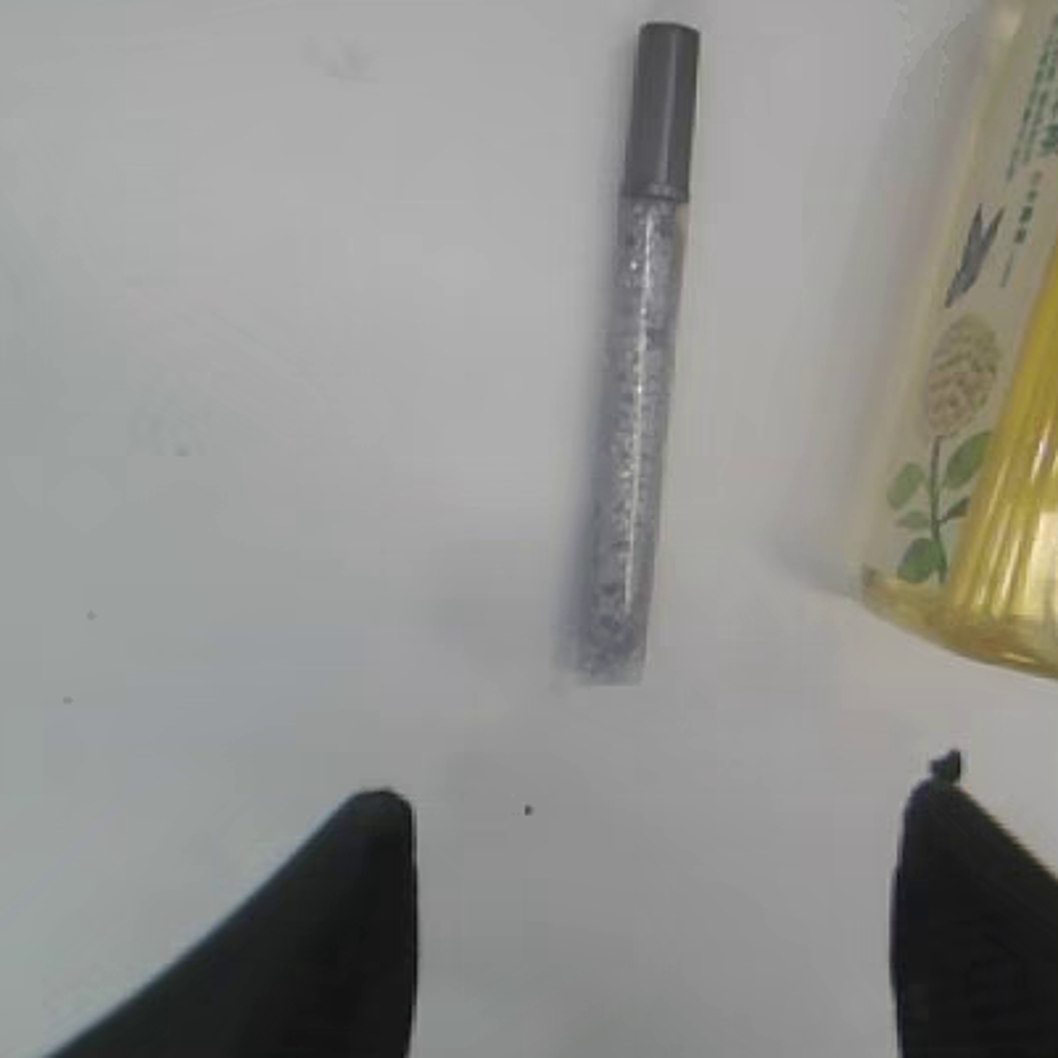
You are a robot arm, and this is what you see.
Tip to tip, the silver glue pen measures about 12.7cm.
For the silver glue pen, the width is 1.3cm.
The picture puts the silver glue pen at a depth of 24.7cm.
